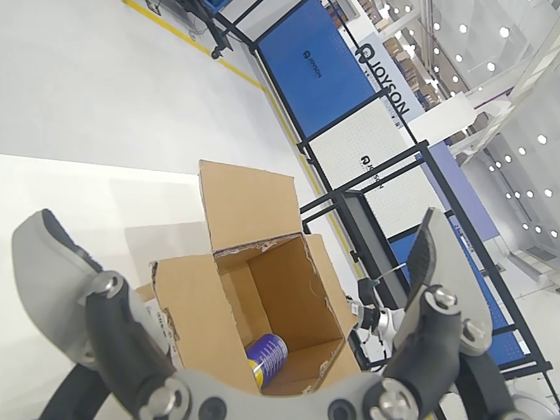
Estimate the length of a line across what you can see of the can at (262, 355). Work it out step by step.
Physical span ≈ 6.5 cm
Edges: (251, 344), (278, 371)
Apparent span = sqrt((278 - 251)^2 + (371 - 344)^2) = 38 px
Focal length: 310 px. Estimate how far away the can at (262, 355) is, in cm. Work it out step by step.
Depth = focal length * physical span / apparent span = 310 * 6.5 / 38 = 53.0 cm
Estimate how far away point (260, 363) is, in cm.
49.0
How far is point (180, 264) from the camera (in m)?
0.30
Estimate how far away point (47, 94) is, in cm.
121.1
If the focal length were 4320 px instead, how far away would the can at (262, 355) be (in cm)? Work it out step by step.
Depth = focal length * physical span / apparent span = 4320 * 6.5 / 38 = 738.9 cm
